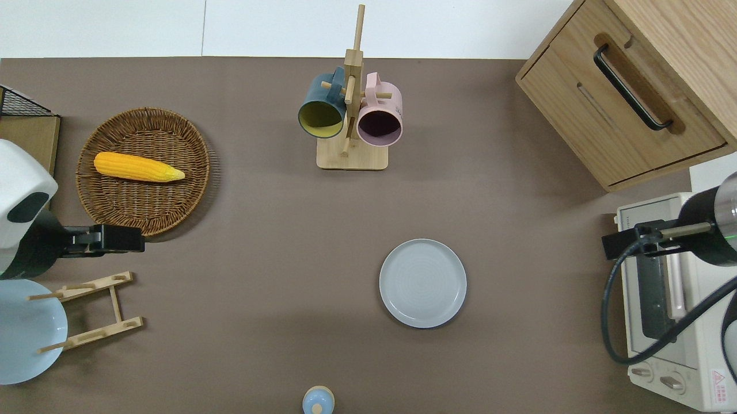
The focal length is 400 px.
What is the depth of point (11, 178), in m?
0.32
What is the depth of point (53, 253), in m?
0.39
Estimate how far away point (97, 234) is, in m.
0.41
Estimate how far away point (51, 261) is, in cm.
39.0
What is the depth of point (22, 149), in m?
0.34
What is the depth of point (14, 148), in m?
0.34
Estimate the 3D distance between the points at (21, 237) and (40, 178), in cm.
5.6
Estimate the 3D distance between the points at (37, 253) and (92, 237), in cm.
4.9
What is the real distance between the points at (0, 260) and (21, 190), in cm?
6.4
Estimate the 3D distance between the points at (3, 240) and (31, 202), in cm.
3.7
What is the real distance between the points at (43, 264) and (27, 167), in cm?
10.7
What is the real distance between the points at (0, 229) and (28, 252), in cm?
5.0
